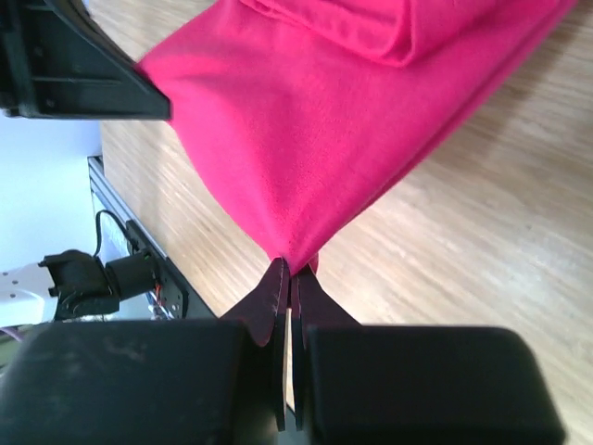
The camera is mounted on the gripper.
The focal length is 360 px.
distance from the worktop at 482,250 to the crimson-pink t-shirt at 343,120 (m)?
Answer:
~0.102m
Which is closer: the worktop at 482,250, the point at 574,196?
Answer:
the point at 574,196
Which of the point at 26,182 or the point at 507,291 is the shorter distance from the camera?
Answer:
the point at 507,291
